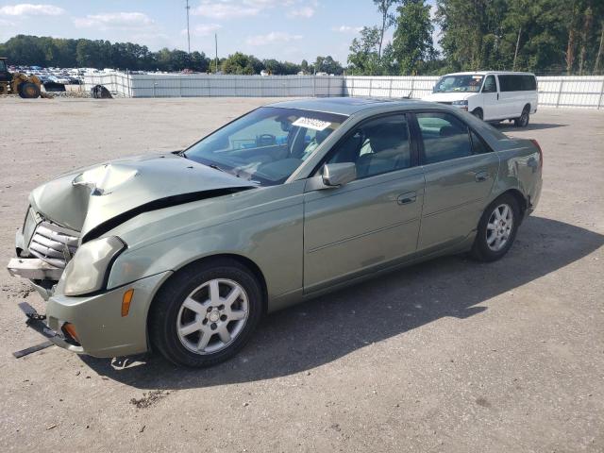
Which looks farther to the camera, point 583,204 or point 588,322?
point 583,204

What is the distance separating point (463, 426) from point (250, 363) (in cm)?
134

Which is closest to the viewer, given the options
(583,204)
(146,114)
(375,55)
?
(583,204)

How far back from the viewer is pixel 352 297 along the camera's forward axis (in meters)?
3.97

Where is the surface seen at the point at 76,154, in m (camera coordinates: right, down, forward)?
(-5.19, -1.67, 10.70)

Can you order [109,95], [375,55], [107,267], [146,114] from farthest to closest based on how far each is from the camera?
[375,55], [109,95], [146,114], [107,267]

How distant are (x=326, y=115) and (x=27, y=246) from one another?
7.97 ft

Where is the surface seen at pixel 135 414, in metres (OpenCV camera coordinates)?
(-0.93, 1.05, 2.59)

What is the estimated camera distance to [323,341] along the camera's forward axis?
332 cm

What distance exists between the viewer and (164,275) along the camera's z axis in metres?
2.65

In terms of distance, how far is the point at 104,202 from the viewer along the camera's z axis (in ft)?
9.78

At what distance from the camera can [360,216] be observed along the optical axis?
11.3 ft

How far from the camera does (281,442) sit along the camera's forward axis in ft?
7.89

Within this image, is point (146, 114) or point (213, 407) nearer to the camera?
point (213, 407)

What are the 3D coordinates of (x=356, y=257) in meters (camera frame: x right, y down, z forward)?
(0.41, 0.23, 3.53)

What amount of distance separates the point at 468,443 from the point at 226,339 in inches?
61.1

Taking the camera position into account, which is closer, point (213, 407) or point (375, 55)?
point (213, 407)

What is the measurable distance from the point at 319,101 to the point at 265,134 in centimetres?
58

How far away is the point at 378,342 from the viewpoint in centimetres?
332

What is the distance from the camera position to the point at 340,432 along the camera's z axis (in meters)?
2.47

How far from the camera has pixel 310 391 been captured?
110 inches

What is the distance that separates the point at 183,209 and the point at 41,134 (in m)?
13.6

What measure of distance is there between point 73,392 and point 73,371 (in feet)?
0.74
